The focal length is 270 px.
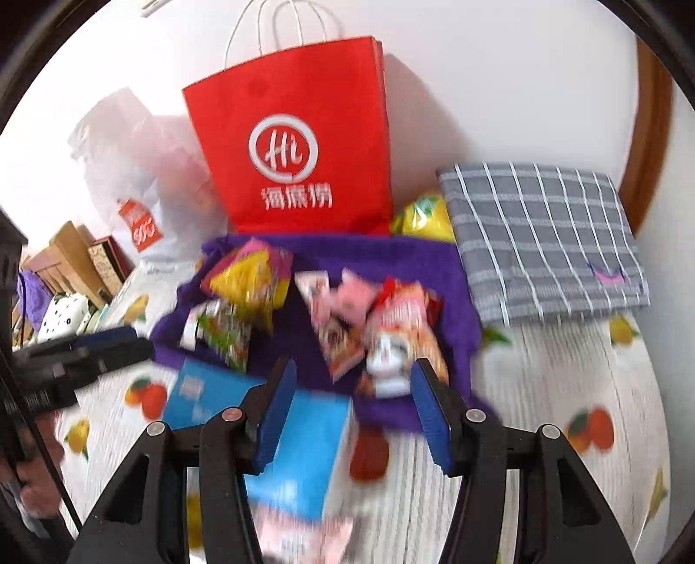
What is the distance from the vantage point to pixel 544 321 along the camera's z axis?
0.759 ft

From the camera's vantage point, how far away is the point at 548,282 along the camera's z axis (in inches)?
9.75

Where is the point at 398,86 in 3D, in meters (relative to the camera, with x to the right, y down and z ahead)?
(0.060, -0.282, 0.276)

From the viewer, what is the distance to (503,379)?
0.714ft

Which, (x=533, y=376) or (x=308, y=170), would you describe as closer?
(x=533, y=376)

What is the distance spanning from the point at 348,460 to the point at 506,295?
0.215 metres

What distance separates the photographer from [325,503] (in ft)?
0.418

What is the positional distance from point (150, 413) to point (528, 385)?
40.8 centimetres

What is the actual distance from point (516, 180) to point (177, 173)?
1.569 ft

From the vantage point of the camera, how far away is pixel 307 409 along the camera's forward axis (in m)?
0.168

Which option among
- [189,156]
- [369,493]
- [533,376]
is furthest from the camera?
[189,156]

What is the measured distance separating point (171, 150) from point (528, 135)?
52.6cm

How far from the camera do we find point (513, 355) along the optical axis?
0.764 feet

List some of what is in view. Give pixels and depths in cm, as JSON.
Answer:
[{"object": "panda packet", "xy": [391, 352], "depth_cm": 20.4}, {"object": "blue box", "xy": [304, 451], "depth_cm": 14.7}]

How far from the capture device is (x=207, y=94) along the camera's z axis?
204mm

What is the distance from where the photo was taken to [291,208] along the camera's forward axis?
0.324 metres

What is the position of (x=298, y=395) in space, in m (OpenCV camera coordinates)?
(-0.039, 0.071, 0.177)

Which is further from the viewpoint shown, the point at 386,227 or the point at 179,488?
the point at 386,227
